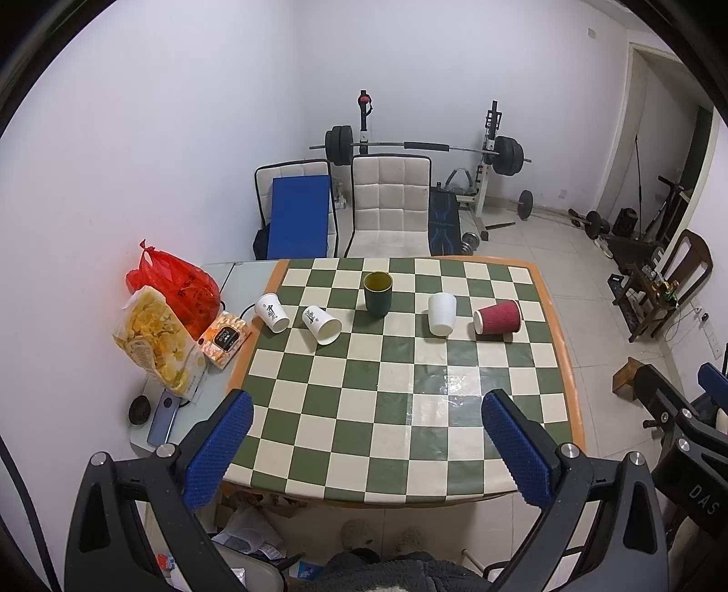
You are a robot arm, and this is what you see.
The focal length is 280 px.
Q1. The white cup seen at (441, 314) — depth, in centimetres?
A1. 65.9 cm

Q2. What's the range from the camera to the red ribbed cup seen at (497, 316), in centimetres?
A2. 63.9 cm

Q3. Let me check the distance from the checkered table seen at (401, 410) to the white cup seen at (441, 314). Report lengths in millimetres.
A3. 247 mm

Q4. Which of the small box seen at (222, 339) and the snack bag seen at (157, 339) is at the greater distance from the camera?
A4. the small box

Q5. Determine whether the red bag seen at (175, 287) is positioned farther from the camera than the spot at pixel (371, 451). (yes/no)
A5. yes

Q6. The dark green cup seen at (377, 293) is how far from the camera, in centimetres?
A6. 66.6 cm

